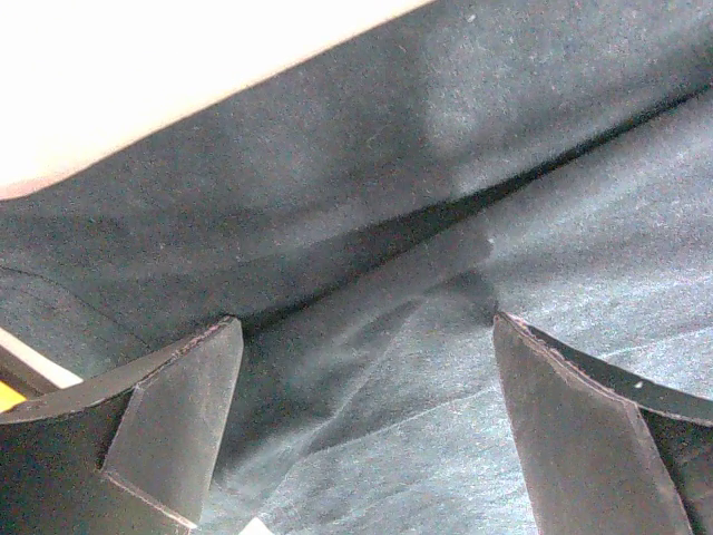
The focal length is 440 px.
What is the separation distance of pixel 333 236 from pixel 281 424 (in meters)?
0.084

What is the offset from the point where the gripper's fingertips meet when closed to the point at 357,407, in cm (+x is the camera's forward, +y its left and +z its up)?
(2.5, 0.3, -3.7)

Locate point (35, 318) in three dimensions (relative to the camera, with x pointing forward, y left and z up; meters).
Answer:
(0.134, 0.102, -0.016)

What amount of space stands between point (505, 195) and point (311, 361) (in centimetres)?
8.4

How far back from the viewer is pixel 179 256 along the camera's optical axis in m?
0.131

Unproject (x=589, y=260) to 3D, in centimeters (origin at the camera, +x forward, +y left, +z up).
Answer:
(14.0, -7.4, 0.3)

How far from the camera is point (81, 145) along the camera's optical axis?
0.362ft

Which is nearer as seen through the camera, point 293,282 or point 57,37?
point 57,37

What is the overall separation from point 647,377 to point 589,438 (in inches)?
4.98

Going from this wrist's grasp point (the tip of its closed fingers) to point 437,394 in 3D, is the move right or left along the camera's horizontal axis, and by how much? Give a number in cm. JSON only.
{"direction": "right", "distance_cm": 2.9}

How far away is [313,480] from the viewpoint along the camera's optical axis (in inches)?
8.05

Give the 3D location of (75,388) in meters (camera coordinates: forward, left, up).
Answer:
(0.086, 0.057, -0.024)

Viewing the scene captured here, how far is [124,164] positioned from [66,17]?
0.034m

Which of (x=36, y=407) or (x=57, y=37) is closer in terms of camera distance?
(x=36, y=407)

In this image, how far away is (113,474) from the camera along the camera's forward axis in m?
0.076

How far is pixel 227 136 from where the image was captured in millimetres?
112

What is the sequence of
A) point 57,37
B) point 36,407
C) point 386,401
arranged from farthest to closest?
point 386,401 → point 57,37 → point 36,407

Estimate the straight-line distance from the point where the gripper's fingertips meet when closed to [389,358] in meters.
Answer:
0.020

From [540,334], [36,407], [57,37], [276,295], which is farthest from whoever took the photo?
[276,295]

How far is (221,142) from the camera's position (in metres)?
0.113

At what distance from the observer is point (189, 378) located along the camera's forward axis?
107 millimetres

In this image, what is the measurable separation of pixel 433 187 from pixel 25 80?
0.340 ft

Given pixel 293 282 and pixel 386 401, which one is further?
pixel 386 401

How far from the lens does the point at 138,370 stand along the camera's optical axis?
95 mm

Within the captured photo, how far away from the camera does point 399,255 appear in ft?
0.436

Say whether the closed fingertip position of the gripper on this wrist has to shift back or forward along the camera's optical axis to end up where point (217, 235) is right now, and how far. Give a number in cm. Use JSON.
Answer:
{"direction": "back", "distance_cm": 2.1}

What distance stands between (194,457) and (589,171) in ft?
0.428
